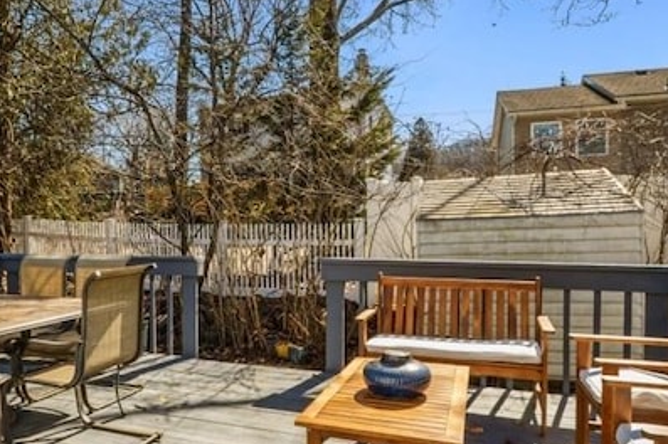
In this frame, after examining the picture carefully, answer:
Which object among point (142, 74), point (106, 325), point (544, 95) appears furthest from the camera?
point (544, 95)

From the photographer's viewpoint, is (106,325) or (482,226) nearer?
(106,325)

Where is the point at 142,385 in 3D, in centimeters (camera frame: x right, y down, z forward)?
(-133, 113, 401)

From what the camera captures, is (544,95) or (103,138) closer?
(103,138)

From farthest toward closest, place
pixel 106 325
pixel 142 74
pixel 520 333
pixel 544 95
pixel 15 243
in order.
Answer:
pixel 544 95 → pixel 15 243 → pixel 142 74 → pixel 520 333 → pixel 106 325

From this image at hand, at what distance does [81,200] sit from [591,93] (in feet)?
45.7

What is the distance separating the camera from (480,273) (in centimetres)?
395

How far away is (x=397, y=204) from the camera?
6.78 m

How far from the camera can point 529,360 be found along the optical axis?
326 centimetres

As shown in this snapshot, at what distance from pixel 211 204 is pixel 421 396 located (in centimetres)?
459

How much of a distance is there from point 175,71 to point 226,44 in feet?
2.21

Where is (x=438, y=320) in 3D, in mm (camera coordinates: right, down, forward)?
(646, 622, 3879)

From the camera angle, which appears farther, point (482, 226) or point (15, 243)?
point (15, 243)

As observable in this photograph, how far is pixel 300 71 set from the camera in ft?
22.1

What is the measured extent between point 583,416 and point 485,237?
379 centimetres

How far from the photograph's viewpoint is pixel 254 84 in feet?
20.9

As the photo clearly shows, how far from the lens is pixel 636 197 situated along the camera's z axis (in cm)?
689

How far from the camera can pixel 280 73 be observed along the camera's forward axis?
6.57 m

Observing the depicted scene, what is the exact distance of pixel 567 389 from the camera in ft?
12.9

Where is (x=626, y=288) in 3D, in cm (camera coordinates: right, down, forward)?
(167, 38, 367)

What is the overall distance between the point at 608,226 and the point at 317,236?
3009mm

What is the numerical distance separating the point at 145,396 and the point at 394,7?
8.00 metres

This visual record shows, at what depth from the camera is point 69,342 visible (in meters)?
3.42
